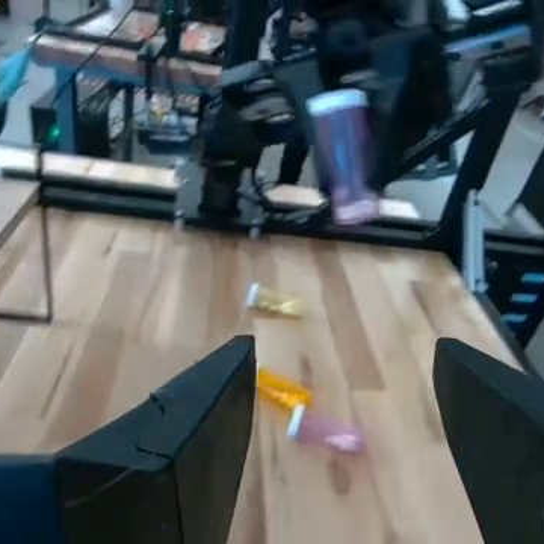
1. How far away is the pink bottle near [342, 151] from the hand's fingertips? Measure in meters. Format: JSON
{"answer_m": 0.163}
